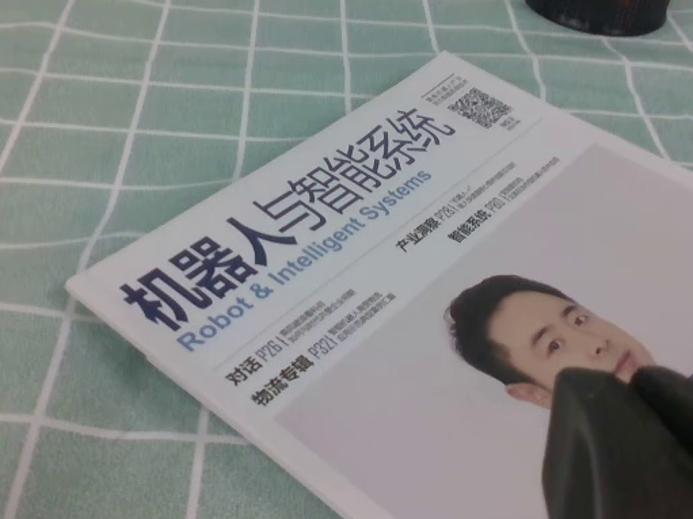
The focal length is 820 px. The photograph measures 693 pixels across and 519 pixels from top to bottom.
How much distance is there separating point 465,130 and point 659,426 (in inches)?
10.82

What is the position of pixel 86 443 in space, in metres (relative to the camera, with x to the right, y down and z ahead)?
(-0.076, 0.054, 0.237)

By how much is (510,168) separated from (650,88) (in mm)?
134

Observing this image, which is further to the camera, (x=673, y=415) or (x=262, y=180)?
(x=262, y=180)

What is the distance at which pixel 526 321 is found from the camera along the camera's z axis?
0.918 feet

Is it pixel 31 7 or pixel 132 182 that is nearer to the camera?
pixel 132 182

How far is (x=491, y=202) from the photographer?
325mm

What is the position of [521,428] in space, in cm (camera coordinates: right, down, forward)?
(5.2, 5.0, 24.8)

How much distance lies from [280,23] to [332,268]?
0.685 ft

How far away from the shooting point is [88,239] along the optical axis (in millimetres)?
300

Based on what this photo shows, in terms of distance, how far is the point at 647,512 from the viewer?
0.07m

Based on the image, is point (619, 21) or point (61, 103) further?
point (619, 21)

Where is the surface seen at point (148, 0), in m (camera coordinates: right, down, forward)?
(-0.109, -0.143, 0.451)

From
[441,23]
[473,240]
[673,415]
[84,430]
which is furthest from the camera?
[441,23]

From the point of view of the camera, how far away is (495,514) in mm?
227

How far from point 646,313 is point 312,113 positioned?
17.4 cm

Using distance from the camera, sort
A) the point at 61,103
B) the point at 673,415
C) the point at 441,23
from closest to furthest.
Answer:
the point at 673,415 → the point at 61,103 → the point at 441,23

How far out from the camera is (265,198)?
0.31 meters

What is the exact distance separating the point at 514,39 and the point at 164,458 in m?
0.32

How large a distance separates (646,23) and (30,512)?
0.41 m

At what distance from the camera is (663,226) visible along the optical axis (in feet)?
1.07

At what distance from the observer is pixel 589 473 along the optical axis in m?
0.09

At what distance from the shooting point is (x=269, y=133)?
36.6 centimetres
